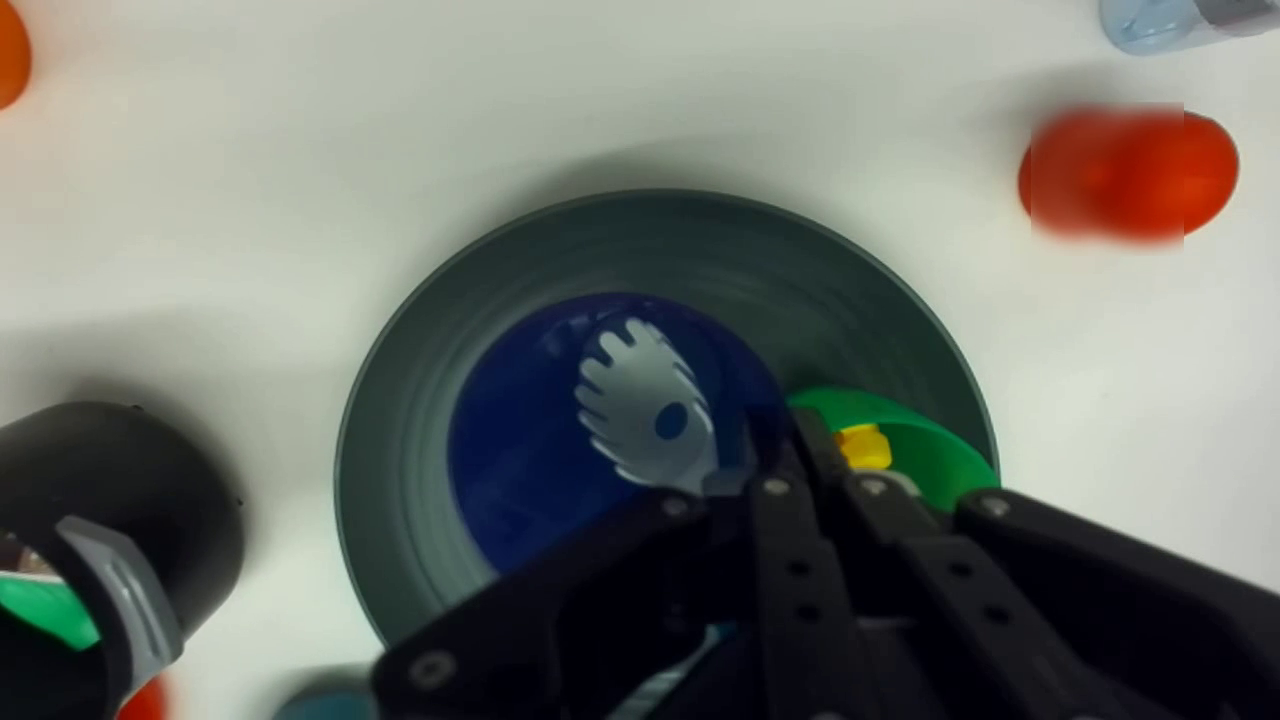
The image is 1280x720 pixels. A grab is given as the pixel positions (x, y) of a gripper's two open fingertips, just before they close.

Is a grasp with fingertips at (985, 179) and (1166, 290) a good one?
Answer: No

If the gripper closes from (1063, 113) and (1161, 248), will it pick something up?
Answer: Yes

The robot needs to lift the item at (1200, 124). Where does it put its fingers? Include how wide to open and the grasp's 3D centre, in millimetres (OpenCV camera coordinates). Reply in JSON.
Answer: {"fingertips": [[1098, 267], [1146, 74]], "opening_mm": 62, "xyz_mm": [158, -62, 243]}

